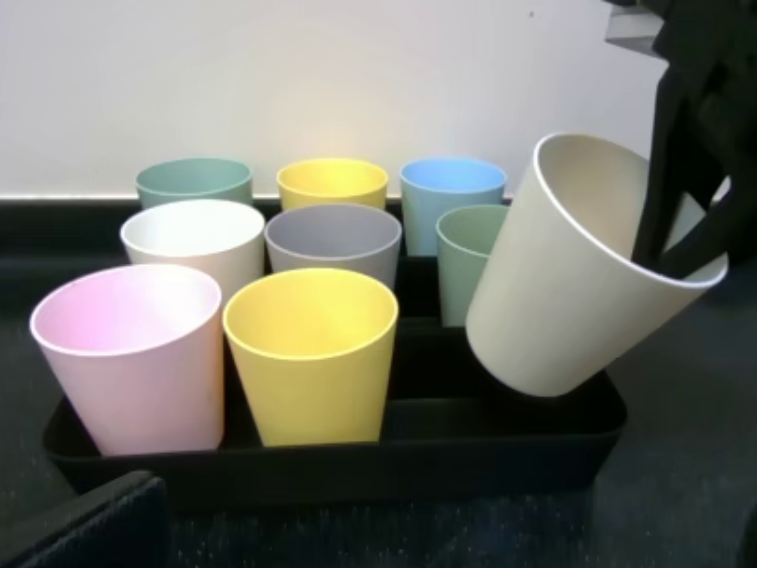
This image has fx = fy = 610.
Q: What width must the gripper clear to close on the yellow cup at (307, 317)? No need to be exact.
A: 6 cm.
